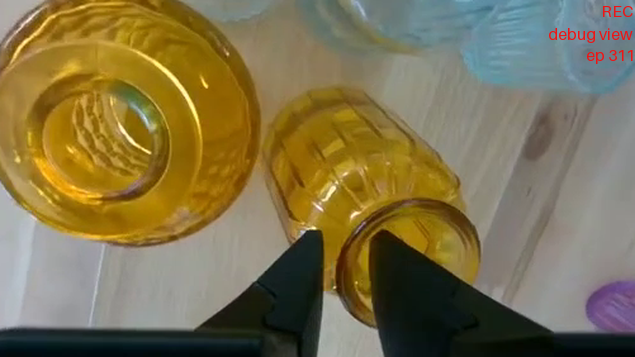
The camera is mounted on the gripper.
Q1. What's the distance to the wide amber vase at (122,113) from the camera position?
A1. Its depth is about 9.3 cm.

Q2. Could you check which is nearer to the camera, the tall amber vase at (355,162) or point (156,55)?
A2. Point (156,55), I think.

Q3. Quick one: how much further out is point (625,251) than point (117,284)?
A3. Estimated 11.1 cm.

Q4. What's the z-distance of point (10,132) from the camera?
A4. About 8.7 cm.

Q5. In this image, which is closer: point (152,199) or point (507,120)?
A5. The closer one is point (152,199).

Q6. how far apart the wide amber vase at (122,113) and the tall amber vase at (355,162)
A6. My estimate is 6.0 cm.

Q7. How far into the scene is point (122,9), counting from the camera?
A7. Close to 9.9 cm.

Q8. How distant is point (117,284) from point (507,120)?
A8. ~21.6 cm

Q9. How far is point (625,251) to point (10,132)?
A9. They're about 38.3 cm apart.

